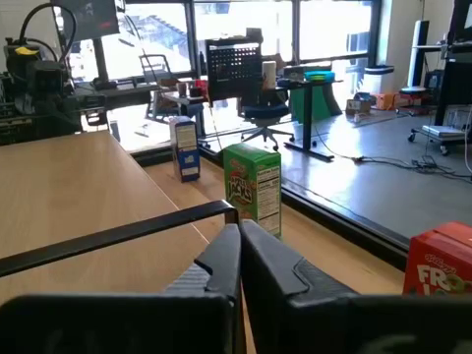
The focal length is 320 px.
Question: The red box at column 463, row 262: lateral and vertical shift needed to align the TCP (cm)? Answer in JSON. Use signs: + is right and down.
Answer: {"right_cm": 14.8, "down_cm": 6.3}

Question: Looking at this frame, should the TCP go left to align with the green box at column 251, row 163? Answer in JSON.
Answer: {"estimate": false}

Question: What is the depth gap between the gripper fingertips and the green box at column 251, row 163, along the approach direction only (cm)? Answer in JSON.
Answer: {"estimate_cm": 27.3}

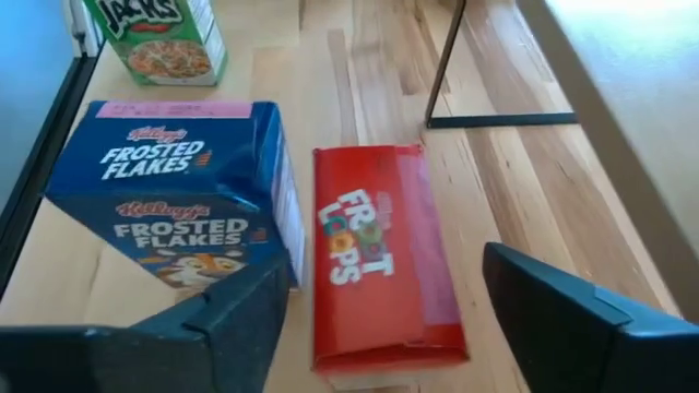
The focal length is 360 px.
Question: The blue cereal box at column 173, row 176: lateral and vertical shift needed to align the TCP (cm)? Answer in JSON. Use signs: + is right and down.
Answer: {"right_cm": -7.1, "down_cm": -2.2}

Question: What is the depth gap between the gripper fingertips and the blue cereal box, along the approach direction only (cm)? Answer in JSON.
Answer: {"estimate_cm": 1.5}

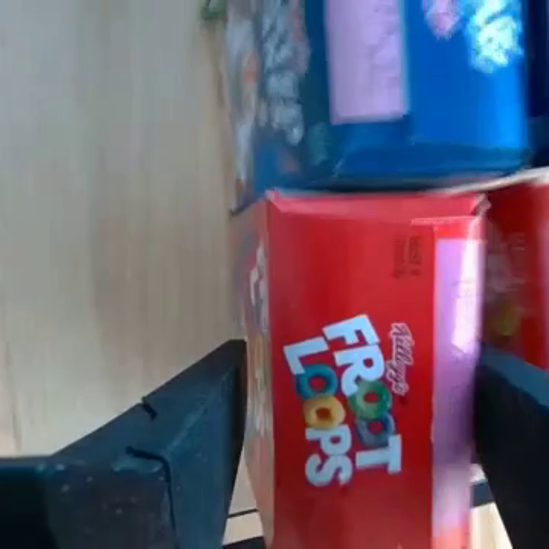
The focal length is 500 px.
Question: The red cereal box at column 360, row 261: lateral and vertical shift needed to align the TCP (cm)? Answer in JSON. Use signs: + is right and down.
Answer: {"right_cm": -0.3, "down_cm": -2.8}

